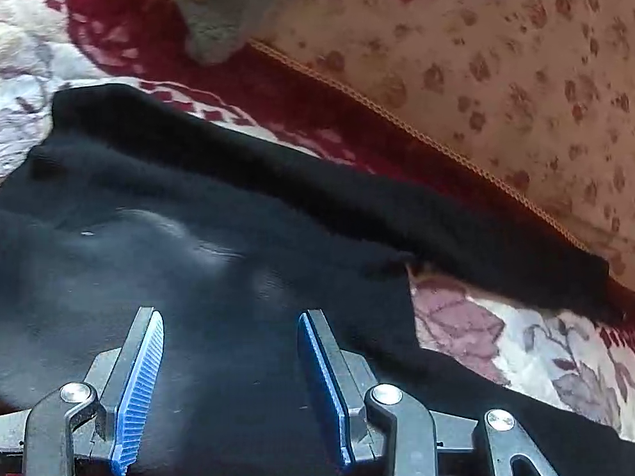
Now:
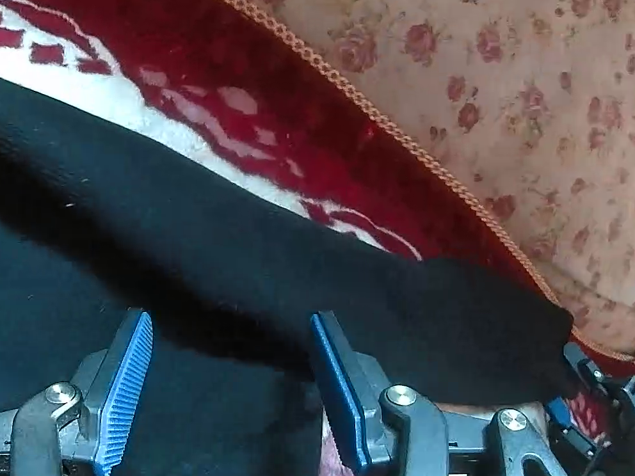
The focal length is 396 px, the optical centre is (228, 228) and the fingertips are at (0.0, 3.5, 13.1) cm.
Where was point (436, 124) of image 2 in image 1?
[456, 131]
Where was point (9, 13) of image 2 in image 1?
[175, 92]
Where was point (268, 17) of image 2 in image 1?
[337, 82]
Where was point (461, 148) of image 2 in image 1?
[477, 144]
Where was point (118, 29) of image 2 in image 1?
[247, 100]
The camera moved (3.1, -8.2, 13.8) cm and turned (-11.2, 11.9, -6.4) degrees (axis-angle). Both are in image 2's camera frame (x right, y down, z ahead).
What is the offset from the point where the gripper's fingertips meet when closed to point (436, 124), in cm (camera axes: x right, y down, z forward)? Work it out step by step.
In image 1: (456, 131)
Lens distortion: too large to triangulate
Estimated depth ≈ 26.1 cm
Right of the camera ≈ 15.7 cm
Down from the camera ≈ -7.8 cm
From the fingertips = (right, down, depth) - fingertips = (15.7, -7.8, 26.1) - (0.0, 3.5, 13.1) = (15.7, -11.3, 13.0) cm
Is that point where the fingertips would close? no
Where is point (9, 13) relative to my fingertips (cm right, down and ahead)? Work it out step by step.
In image 1: (175, 92)
Lens distortion: too large to triangulate
Estimated depth ≈ 19.8 cm
Right of the camera ≈ -14.1 cm
Down from the camera ≈ -13.9 cm
From the fingertips = (right, down, depth) - fingertips = (-14.1, -13.9, 19.8) - (0.0, 3.5, 13.1) = (-14.1, -17.4, 6.7) cm
Is that point where the fingertips would close? no
